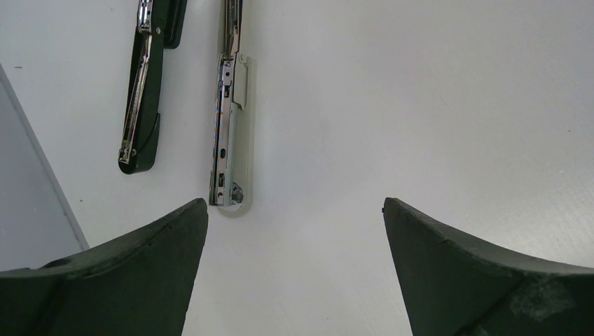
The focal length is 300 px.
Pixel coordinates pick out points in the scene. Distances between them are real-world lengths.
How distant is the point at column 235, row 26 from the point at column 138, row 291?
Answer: 25.2 cm
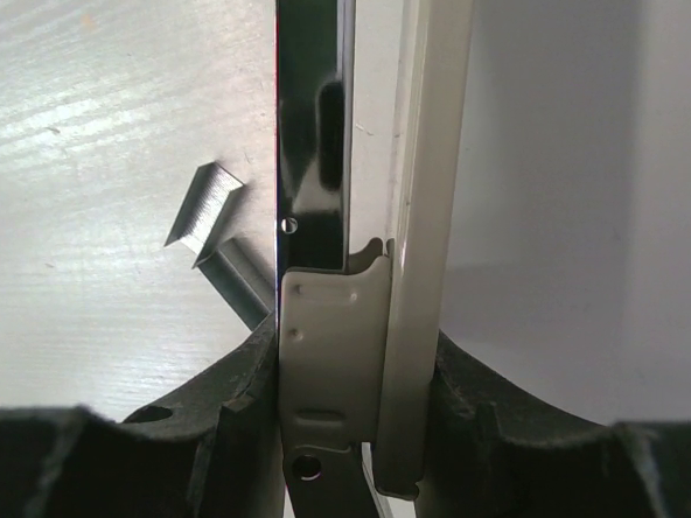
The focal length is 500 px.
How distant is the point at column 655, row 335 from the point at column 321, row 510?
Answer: 9.4 cm
